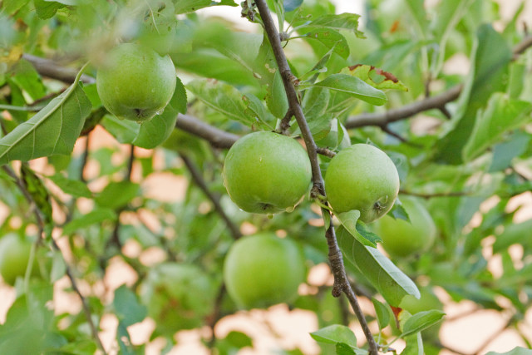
the brown branch at column 404, row 110, width
Approximately 1.1 centimetres.

Give me a length estimate for the green leaf at column 477, row 90.
Approximately 11.9 centimetres.

